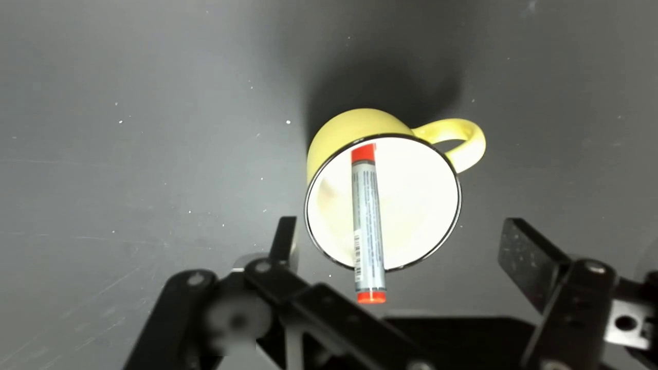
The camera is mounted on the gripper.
Quick one: depth of the spot at pixel (521, 121)?
Answer:
12.1 in
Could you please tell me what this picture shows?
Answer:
A robot gripper's view of a yellow mug with a white interior on a dark grey surface, with a red-ended marker in or across its opening.
I'd like to know which is nearer the camera: the spot at pixel (143, 128) or the spot at pixel (138, 349).
Answer:
the spot at pixel (138, 349)
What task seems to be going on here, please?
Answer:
Possibly putting a marker in a mug, or taking it out
Please report the distance between the lens and the spot at pixel (226, 110).
Answer:
11.1 in
i need the depth for the marker @ (367, 221)
Answer:
9.6 in
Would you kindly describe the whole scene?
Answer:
A yellow mug with a dark rim and white interior is on a dark grey surface marked with small specks and scratches. A grey-white marker with red ends lies in or across the mug's opening, and the mug's handle points to the right. Black gripper parts are visible along the bottom of the view, with fingers on the left and right.
